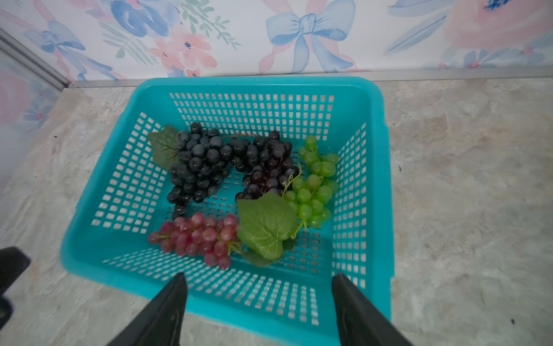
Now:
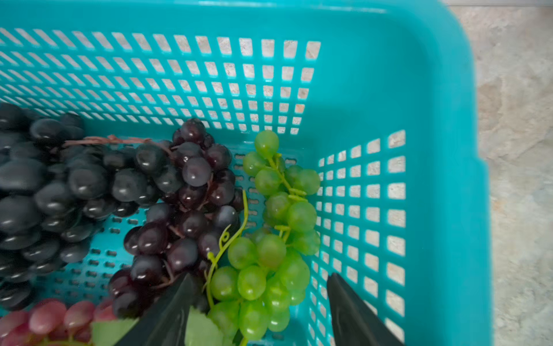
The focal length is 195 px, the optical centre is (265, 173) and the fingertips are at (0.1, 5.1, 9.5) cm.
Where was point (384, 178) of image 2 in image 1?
[360, 149]
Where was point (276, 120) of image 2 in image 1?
[315, 131]
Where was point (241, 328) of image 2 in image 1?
[299, 213]
